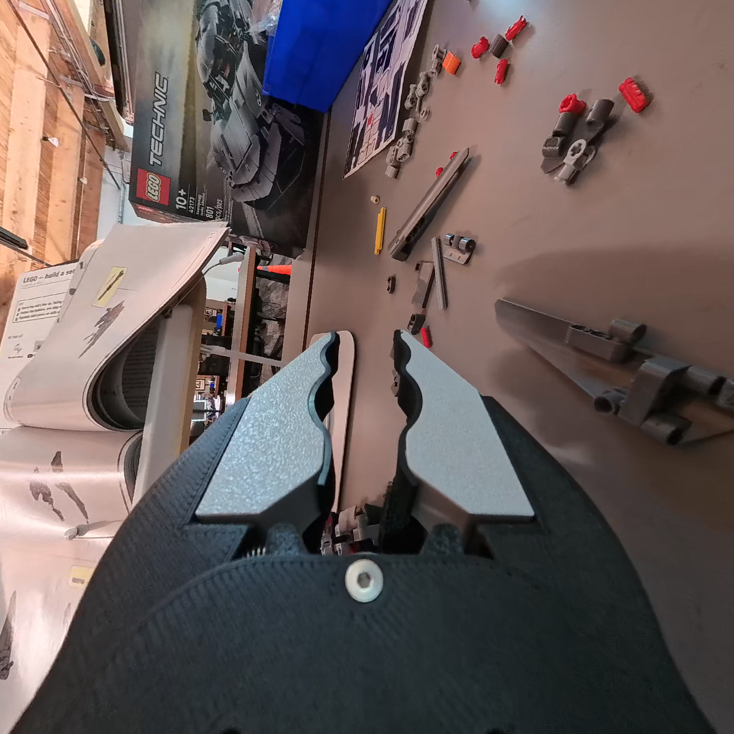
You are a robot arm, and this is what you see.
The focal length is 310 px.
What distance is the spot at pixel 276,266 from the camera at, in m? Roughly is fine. 2.65 meters.
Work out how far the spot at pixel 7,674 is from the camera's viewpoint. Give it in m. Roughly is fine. It's about 0.27 meters away.
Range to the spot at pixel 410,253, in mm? I'd say 251 millimeters.
